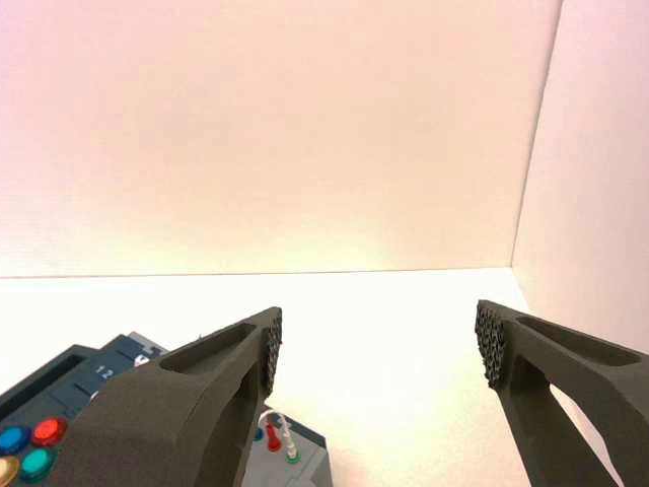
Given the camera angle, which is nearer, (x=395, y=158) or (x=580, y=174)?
(x=580, y=174)

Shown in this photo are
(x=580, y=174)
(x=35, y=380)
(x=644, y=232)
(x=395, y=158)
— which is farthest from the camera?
(x=395, y=158)

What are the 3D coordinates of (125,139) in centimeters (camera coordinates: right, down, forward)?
(-29.6, -15.5, 66.1)

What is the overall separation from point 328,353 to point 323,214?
22.4cm

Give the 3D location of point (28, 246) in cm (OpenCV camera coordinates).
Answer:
(-51.8, 0.5, 78.8)

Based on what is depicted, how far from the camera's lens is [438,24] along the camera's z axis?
0.541 meters

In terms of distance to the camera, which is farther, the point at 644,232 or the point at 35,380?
the point at 35,380

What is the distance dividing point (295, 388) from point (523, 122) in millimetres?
488

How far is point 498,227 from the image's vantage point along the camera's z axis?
27.35 inches

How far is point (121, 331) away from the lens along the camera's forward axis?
27.17 inches

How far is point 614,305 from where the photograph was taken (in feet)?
1.416

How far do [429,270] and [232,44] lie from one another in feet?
1.537

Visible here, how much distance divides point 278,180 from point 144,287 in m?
0.317

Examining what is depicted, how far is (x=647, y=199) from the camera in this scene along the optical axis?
14.76 inches

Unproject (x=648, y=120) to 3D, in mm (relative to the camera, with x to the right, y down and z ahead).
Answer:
(293, -112, 370)

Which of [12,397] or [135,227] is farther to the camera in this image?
[135,227]

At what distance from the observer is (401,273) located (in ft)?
2.453

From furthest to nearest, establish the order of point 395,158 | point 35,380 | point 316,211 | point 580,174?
point 316,211
point 395,158
point 35,380
point 580,174

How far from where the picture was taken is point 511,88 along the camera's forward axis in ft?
1.888

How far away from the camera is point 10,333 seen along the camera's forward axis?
2.320 ft

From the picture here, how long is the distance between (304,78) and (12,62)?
1.310 feet

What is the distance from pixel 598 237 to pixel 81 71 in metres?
0.694

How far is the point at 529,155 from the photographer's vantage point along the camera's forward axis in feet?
2.048
